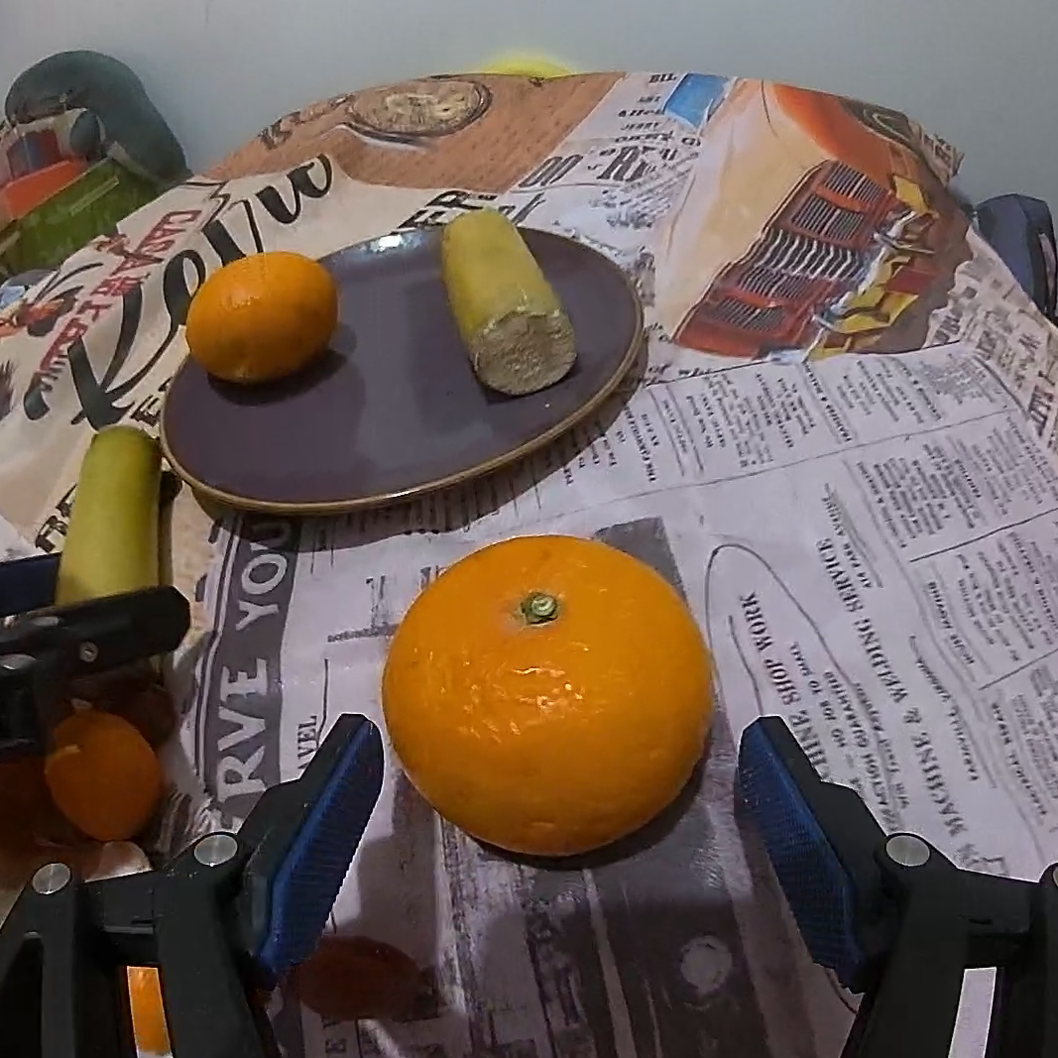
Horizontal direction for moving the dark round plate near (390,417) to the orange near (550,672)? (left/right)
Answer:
right
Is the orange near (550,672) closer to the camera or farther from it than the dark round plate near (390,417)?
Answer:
closer
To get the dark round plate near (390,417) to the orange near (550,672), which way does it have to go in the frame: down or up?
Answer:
down
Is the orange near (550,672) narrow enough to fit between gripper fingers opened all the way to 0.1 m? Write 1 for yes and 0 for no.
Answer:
1
